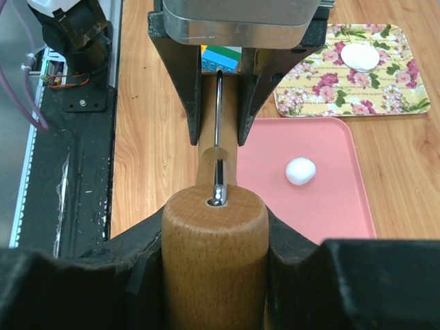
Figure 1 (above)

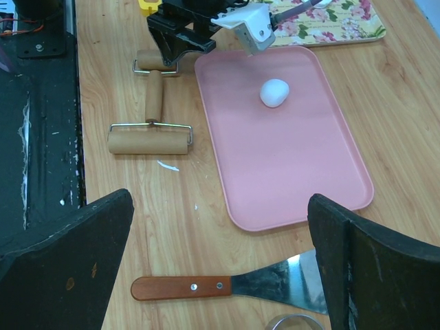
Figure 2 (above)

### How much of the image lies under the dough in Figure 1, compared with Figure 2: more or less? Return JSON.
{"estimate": "less"}

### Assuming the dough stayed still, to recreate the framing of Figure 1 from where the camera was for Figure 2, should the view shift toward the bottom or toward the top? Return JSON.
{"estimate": "toward the top"}

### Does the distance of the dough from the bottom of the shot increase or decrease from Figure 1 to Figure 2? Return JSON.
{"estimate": "increase"}

